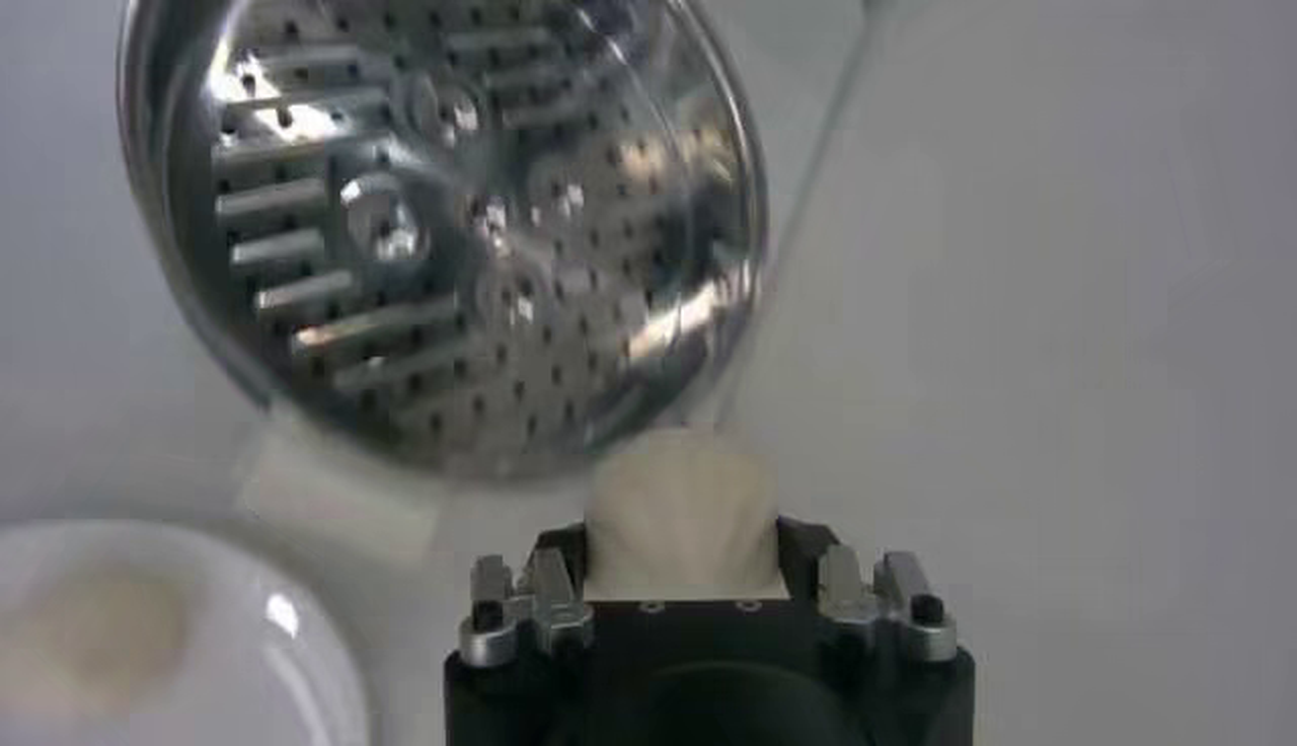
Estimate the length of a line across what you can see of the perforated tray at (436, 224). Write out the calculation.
Physical span ≈ 28.7 cm
Edges: (153, 240), (767, 240)
Span in pixels = 767 - 153 = 614 px
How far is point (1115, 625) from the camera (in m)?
0.309
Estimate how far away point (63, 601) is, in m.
0.369
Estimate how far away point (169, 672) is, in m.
0.396
